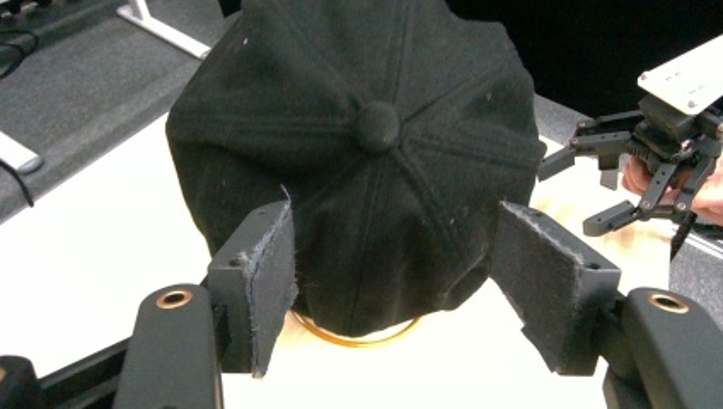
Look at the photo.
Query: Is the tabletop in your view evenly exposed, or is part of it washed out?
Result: Part of the tabletop is washed out to bright white by overexposure.
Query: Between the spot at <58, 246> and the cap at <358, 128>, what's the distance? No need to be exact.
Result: 36 centimeters
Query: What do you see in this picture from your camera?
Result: A black cap with a fabric-covered button on top sits on a pale table between two dark gripper fingers, with another mechanical gripper and part of a person's hand at the right.
